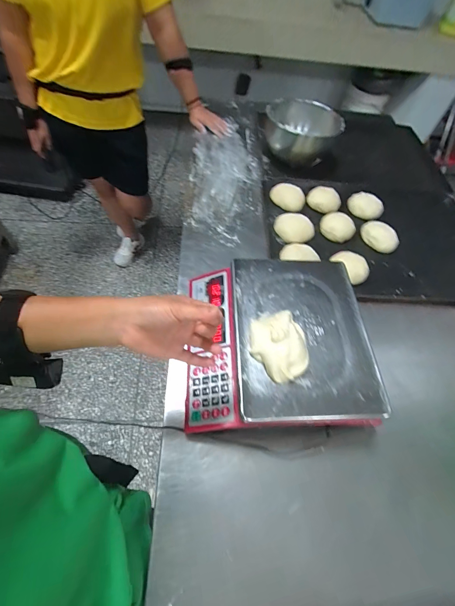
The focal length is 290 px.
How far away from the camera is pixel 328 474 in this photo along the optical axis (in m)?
0.473

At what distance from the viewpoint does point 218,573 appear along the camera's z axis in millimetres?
395

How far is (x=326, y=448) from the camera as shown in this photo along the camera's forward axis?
1.613ft

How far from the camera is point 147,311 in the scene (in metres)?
0.301

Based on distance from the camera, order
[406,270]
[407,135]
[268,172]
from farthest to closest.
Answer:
1. [407,135]
2. [268,172]
3. [406,270]

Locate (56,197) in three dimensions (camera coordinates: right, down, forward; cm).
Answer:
(-106.9, -66.1, 181.9)

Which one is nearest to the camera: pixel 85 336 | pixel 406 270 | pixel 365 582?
pixel 85 336

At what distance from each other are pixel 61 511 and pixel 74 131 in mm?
1208

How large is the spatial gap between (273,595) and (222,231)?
26.81 inches

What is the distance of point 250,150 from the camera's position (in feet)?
3.291

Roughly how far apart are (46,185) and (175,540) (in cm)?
202.8

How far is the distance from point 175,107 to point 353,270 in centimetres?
242.0

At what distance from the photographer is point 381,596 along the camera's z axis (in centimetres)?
39.9

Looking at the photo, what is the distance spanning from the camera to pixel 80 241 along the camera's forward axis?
171.7 cm

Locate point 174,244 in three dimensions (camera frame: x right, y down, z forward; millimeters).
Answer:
(-316, -353, 1743)

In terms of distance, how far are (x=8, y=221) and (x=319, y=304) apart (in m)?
2.026

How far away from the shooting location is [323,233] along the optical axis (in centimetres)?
75.4

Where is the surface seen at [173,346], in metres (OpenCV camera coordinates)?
(-0.063, 0.050, 0.335)

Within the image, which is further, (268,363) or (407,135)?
(407,135)

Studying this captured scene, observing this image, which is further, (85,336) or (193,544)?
(193,544)

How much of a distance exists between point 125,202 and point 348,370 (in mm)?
1156

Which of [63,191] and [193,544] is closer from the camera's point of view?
[193,544]

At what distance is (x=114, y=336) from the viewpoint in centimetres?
30.2
